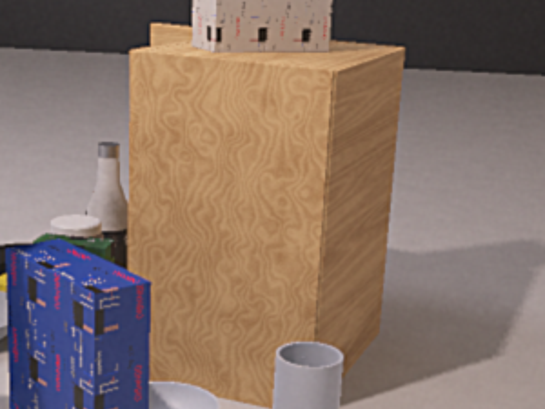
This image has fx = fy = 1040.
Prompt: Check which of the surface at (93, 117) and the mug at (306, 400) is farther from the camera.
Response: surface at (93, 117)

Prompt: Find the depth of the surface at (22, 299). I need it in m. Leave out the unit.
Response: 1.029

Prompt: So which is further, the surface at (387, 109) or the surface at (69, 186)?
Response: surface at (69, 186)

